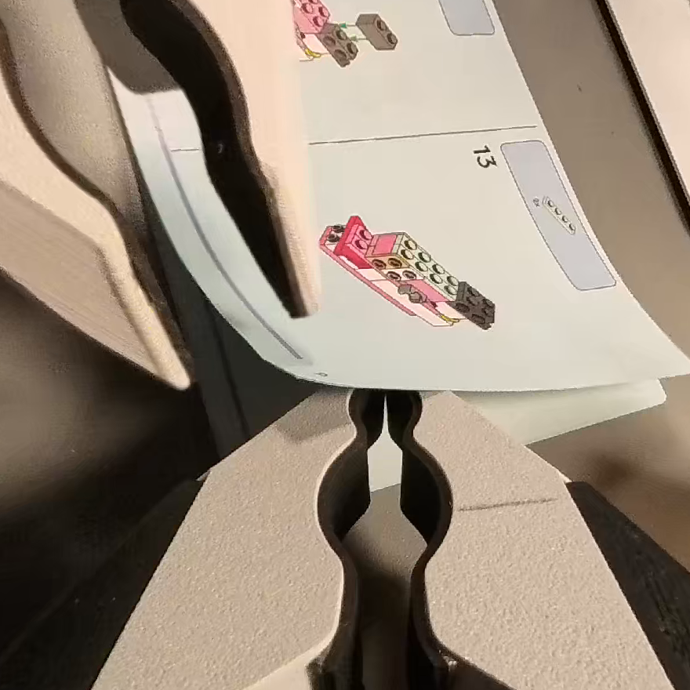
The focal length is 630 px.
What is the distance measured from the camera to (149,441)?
139 millimetres

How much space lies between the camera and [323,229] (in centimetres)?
17.0

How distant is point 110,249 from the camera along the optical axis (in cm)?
8.5

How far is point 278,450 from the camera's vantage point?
0.10 metres

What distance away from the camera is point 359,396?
4.72 inches

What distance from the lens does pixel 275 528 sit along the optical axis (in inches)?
3.40

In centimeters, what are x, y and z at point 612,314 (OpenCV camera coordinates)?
(7.9, -0.8, 18.2)

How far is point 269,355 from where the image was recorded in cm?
12.4

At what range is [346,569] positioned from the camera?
3.10 inches

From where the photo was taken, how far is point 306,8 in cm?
19.9
